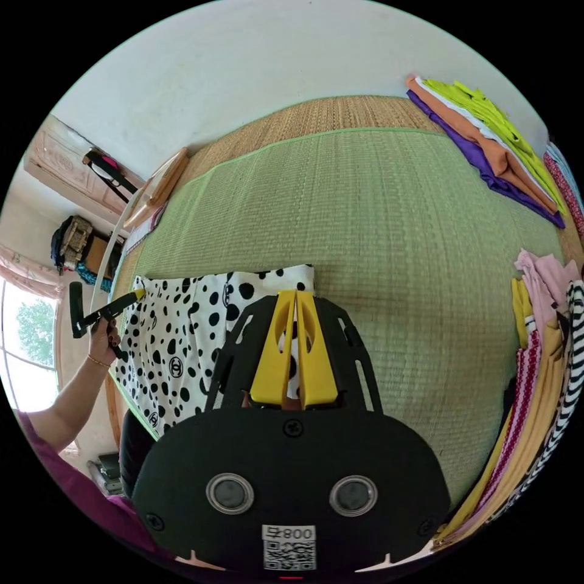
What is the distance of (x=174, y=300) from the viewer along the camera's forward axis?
28.3cm

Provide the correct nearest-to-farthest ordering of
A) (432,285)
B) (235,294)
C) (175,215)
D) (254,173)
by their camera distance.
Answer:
(432,285)
(235,294)
(254,173)
(175,215)

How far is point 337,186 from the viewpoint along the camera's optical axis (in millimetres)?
223

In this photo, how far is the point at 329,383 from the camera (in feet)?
0.211

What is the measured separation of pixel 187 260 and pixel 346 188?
331 mm

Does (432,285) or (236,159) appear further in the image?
(236,159)

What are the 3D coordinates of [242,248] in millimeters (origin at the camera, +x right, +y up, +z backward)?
(-83, 78, -258)

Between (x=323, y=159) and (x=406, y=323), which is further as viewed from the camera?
(x=323, y=159)

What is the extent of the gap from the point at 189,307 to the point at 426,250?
35.4 cm

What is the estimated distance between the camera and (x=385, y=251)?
179 millimetres

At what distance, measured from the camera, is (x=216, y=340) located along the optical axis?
0.727ft

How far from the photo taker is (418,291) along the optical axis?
0.155 m

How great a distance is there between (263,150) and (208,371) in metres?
0.474

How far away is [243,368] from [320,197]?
250 millimetres

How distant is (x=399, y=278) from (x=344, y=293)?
0.065 meters

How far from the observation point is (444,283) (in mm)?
145

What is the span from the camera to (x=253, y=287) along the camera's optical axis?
211 mm

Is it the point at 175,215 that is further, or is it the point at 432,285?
the point at 175,215

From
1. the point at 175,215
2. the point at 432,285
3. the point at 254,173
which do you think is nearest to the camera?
the point at 432,285

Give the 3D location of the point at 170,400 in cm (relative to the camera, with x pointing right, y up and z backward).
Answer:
(-23.1, -19.1, -23.3)

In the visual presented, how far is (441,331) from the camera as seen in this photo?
0.136 meters

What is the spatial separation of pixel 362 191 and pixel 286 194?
122mm

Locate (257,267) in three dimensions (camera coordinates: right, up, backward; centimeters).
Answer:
(-5.3, 4.2, -23.9)
